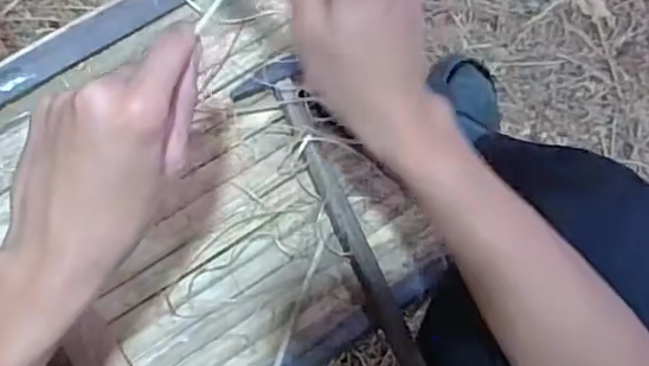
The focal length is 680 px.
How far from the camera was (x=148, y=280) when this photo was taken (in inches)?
20.75

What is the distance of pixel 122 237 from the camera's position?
0.319 meters

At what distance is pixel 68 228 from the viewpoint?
0.308 m

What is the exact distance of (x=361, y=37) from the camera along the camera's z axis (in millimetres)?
367

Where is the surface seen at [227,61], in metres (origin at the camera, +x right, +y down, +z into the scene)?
(-0.081, -0.101, 0.560)

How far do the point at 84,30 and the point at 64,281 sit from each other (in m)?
0.287

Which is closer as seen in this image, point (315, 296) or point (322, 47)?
point (322, 47)

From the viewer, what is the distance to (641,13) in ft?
3.349

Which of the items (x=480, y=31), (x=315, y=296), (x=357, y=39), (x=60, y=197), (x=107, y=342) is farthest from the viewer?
(x=480, y=31)

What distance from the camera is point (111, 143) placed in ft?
0.982

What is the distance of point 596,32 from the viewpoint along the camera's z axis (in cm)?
101.8

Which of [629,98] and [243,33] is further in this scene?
[629,98]

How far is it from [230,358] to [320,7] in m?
0.303

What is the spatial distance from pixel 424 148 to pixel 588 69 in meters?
0.705

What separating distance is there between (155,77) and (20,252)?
0.104m

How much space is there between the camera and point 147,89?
0.992ft

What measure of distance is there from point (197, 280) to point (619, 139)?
0.705 meters

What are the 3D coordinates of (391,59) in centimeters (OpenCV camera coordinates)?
(3.5, -6.7, 37.6)

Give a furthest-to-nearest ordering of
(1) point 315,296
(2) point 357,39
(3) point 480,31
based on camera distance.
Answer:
(3) point 480,31
(1) point 315,296
(2) point 357,39

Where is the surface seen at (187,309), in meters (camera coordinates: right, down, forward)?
(-0.111, 0.103, 0.535)

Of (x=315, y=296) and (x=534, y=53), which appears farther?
(x=534, y=53)

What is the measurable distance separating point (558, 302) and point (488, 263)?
0.137ft

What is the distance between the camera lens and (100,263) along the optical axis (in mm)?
316
